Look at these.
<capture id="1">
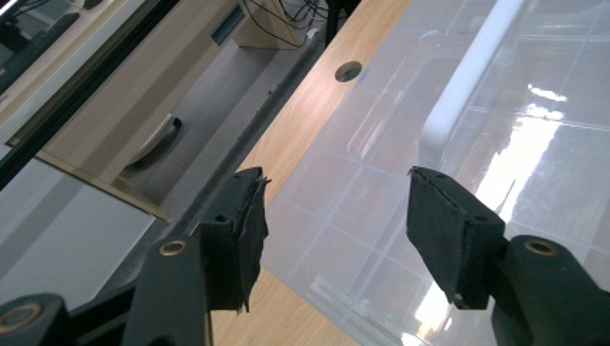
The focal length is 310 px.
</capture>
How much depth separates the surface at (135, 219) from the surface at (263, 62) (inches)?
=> ~18.6 inches
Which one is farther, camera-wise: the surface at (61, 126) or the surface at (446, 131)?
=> The surface at (61, 126)
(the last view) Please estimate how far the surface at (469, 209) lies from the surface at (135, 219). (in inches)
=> ~61.1 inches
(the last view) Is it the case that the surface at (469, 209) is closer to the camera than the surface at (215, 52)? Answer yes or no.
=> Yes
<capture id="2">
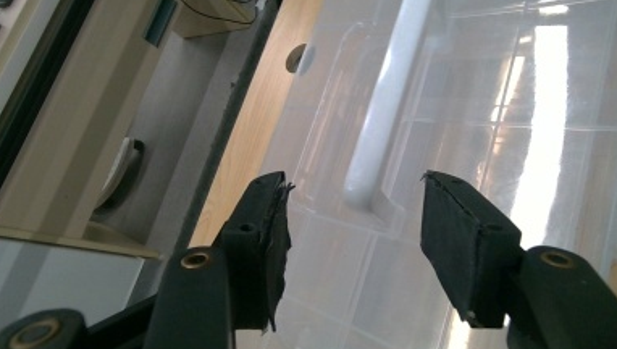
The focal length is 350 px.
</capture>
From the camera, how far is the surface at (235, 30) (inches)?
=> ~69.8 inches
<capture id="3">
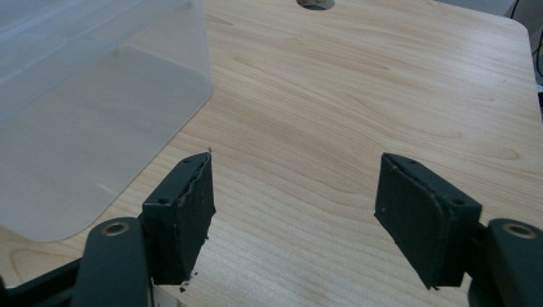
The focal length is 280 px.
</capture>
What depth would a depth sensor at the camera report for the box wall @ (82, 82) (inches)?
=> ~5.2 inches
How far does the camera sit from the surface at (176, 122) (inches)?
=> ~8.3 inches
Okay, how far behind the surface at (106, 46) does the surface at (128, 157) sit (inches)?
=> ~2.0 inches
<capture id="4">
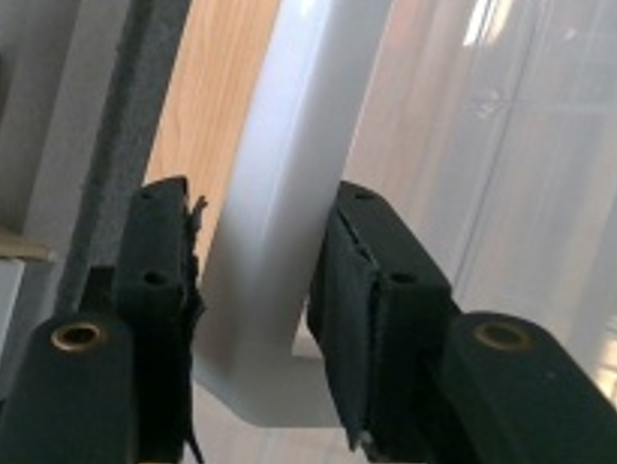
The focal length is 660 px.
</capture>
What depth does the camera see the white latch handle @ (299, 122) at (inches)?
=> ~3.7 inches
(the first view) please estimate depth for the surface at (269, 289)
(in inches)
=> ~15.5 inches
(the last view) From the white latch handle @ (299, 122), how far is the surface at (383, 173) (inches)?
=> ~11.2 inches
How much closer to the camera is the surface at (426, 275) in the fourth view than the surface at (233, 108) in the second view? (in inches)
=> 58.7 inches
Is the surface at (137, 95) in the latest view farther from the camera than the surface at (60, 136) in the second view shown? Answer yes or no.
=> Yes
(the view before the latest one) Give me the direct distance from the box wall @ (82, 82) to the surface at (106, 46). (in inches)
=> ~0.8 inches
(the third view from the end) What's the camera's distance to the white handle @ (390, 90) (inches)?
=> ~5.7 inches
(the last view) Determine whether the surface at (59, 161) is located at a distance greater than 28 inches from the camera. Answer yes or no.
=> Yes
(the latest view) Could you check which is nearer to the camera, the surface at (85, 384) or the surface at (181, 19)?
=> The surface at (85, 384)
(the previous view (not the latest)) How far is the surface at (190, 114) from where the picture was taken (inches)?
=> ~8.8 inches
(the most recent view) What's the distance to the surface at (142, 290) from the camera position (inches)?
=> ~3.1 inches
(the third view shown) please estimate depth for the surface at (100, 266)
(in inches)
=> ~2.1 inches
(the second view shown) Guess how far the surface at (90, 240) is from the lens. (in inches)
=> ~51.7 inches
